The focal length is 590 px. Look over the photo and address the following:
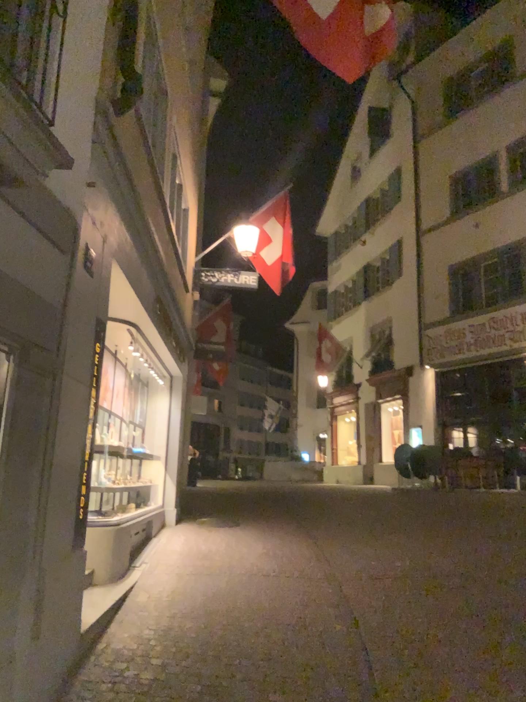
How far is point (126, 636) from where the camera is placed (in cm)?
395

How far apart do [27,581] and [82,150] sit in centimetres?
227

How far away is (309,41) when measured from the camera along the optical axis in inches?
152

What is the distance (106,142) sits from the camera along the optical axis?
12.9ft

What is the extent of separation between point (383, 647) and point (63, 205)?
3.49m

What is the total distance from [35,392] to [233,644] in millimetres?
2254

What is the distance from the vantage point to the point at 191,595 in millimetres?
4863

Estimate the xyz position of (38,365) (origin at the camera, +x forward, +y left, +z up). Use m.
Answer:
(2.88, 1.10, -0.10)

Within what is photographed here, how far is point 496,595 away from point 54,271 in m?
4.35

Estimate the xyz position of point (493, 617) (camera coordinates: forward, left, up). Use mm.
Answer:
(4465, -1763, -2084)

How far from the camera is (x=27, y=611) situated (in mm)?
2787

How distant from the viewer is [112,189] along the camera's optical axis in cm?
417

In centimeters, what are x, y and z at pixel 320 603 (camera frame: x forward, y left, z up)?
(478, -48, -212)

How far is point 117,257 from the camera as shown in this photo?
4.63 m

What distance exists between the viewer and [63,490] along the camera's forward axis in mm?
3238

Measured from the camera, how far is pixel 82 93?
10.6 ft
